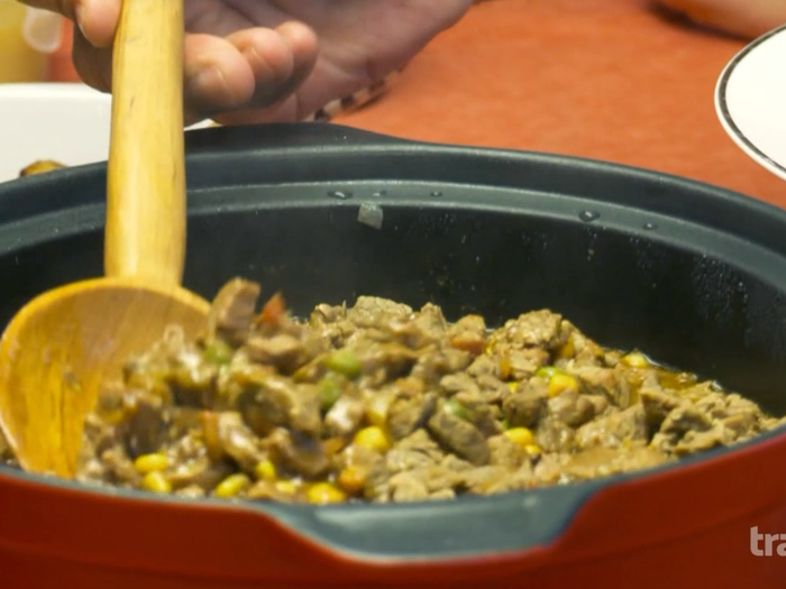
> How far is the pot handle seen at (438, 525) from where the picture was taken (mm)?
Approximately 452 mm
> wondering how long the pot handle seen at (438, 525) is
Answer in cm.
Approximately 9.5 cm
